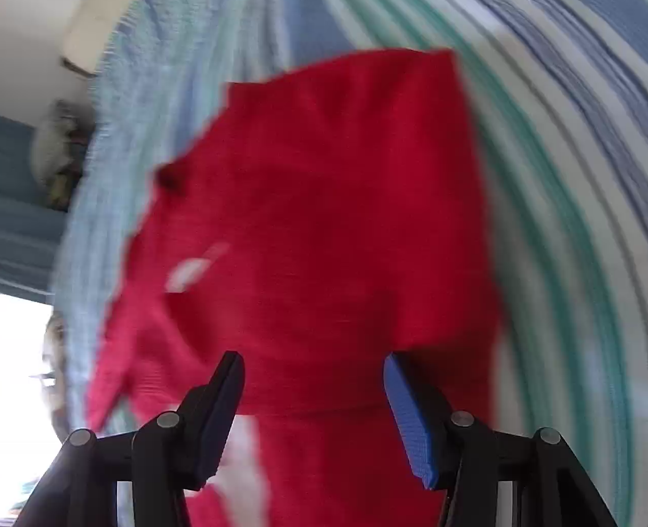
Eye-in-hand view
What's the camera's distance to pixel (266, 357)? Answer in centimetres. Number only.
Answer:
14
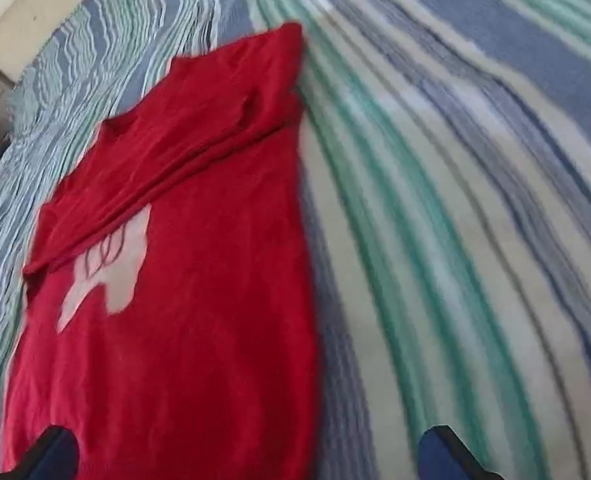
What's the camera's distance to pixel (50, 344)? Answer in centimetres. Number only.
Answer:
29
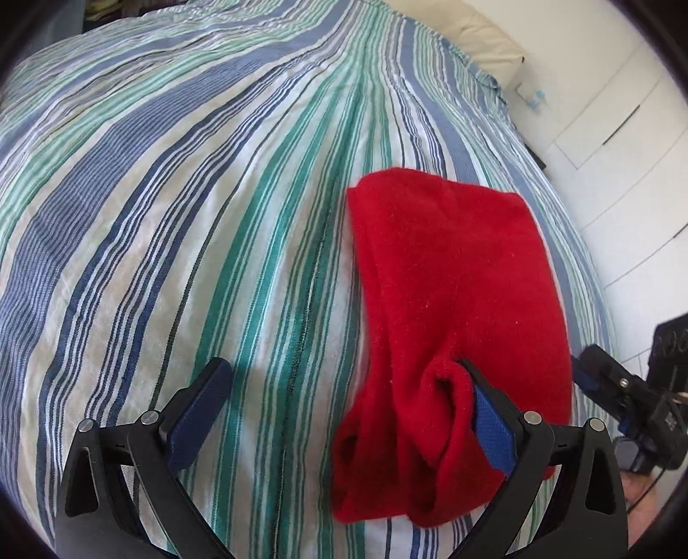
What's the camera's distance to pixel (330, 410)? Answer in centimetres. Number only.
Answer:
11
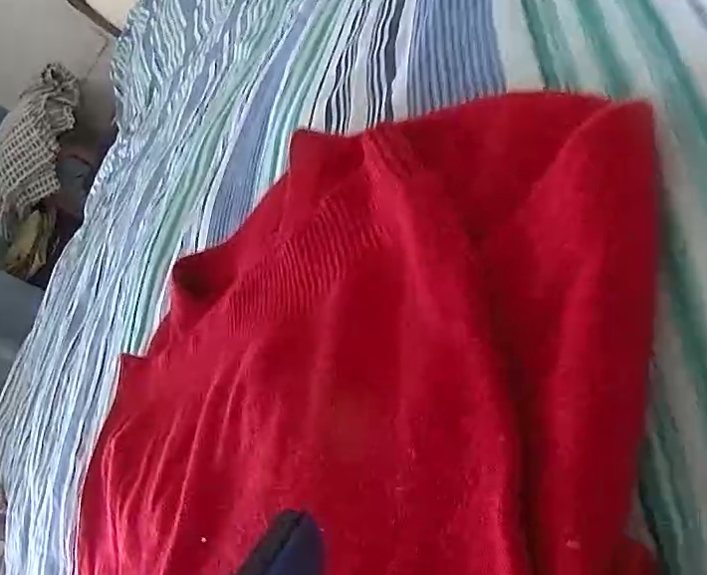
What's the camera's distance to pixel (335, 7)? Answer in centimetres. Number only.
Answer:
49
